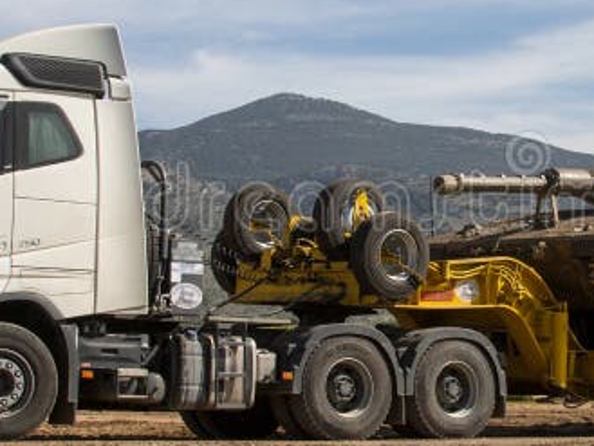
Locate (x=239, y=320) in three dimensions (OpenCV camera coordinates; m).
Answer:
(-0.61, 1.03, 16.36)

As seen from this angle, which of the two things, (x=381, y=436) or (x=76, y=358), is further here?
(x=381, y=436)

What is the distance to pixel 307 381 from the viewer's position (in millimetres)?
15973

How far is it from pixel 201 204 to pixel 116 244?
1.76 m

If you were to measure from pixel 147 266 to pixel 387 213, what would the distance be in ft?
10.4

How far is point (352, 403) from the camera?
644 inches

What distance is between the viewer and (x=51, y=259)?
14514mm

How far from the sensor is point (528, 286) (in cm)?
1876

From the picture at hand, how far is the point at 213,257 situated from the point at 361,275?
7.77ft

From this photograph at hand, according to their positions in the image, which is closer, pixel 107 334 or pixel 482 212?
pixel 107 334

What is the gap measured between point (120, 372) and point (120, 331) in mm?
490

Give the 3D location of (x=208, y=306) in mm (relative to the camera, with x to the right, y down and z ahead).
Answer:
(-918, 866, 16196)

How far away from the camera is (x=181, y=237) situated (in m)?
15.7

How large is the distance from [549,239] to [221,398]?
5.29m

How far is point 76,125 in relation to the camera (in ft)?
48.5

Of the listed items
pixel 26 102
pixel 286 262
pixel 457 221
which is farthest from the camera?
pixel 457 221

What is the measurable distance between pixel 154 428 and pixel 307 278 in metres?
3.27

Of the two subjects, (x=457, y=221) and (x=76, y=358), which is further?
(x=457, y=221)

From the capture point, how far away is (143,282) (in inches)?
594

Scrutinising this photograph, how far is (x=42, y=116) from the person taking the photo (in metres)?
14.6

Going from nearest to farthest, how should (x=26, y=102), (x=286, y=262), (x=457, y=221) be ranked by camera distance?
1. (x=26, y=102)
2. (x=286, y=262)
3. (x=457, y=221)

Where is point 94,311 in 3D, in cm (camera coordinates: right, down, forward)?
(-191, 84, 1482)

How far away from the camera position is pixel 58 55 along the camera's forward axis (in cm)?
1503
